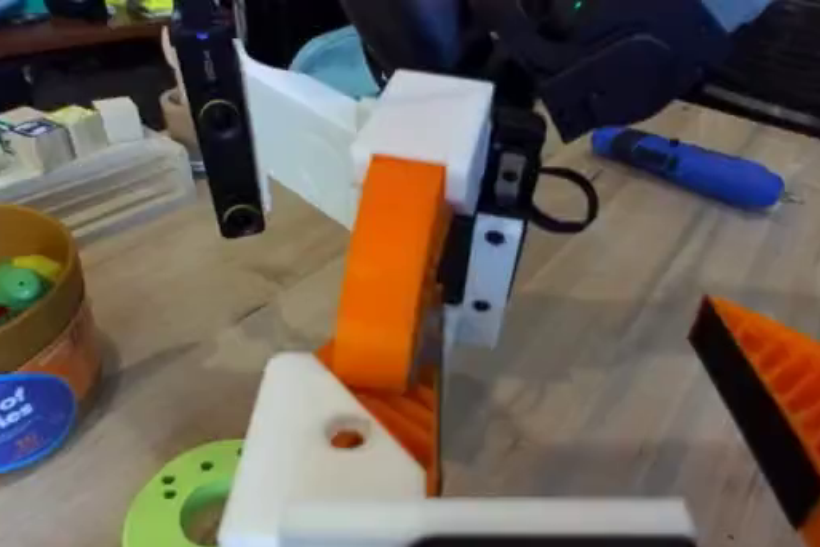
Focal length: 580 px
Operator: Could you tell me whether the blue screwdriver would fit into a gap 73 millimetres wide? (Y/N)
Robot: Y
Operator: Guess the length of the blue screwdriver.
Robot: 205 millimetres
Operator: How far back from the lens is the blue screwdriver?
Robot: 620 millimetres
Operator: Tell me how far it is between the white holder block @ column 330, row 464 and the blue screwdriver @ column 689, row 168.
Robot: 585 millimetres
